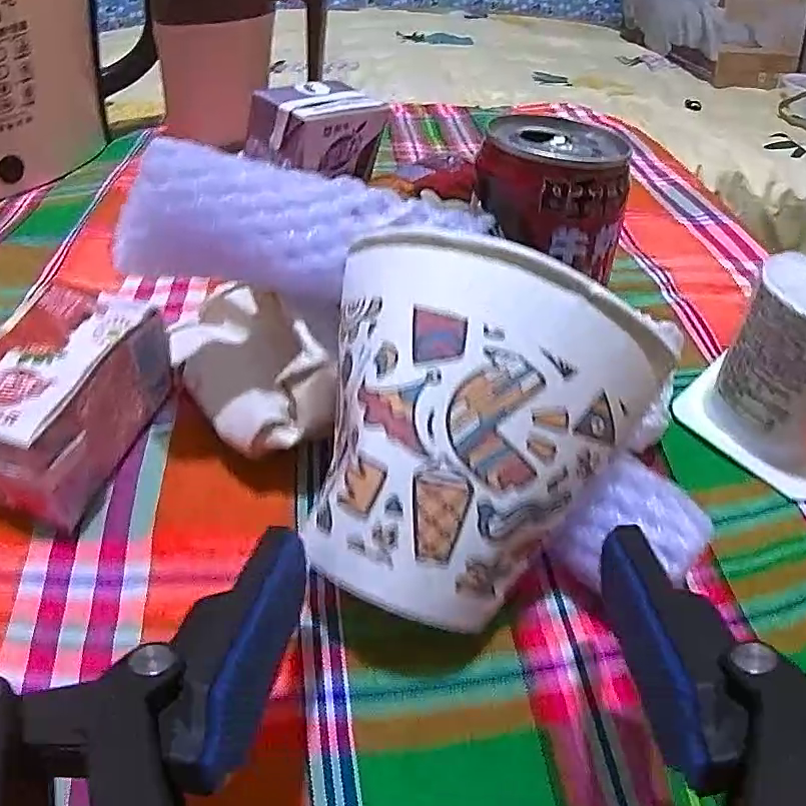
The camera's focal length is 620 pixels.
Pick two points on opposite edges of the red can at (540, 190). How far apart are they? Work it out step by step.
Actual size ≈ 4.8 cm
Edge pixels: (474, 176), (624, 209)
Size in pixels = √((624 - 474)² + (209 - 176)²) = 154 px
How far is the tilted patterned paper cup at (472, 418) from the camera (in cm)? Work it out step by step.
Actual size ≈ 8.0 cm
Edge pixels: (405, 616), (530, 251)
Size in pixels = √((530 - 405)² + (616 - 251)²) = 386 px
Distance from the camera = focal length × actual size / size in pixels = 620 × 8.0 / 386 = 12.8 cm
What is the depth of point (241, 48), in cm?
33.7
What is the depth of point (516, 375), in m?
0.125
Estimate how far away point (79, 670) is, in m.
0.119
